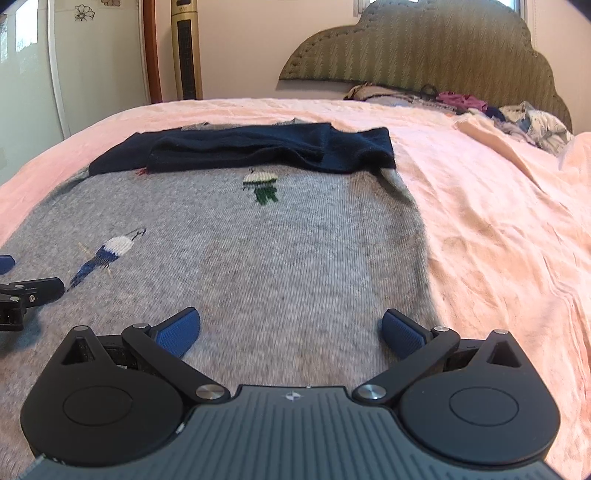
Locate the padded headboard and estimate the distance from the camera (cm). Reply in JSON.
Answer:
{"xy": [424, 48], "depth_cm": 103.9}

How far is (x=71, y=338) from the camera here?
0.067 m

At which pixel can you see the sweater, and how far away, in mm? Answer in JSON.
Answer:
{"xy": [295, 251], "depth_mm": 187}

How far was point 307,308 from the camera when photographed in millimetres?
151

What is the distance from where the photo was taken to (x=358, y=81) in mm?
1216

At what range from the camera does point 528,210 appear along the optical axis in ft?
0.794

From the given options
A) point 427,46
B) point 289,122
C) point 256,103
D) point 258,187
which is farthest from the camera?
point 427,46

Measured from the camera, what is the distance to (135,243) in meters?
0.193

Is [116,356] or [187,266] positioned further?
[187,266]

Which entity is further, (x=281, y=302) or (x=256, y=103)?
(x=256, y=103)

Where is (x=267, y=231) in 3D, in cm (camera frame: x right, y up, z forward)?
(-2.0, 1.3, 20.5)

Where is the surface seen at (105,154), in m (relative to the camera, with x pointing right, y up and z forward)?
(-0.280, 0.140, 0.319)

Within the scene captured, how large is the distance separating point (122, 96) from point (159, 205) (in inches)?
53.59

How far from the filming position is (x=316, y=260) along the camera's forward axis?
180mm

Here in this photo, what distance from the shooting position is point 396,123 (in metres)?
0.483

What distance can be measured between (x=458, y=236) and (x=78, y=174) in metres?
0.445

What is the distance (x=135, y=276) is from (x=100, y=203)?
14.3 centimetres

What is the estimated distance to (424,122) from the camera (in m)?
0.519

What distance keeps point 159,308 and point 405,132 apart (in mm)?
466

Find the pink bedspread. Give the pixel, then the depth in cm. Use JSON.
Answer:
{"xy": [498, 229], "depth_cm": 20.5}
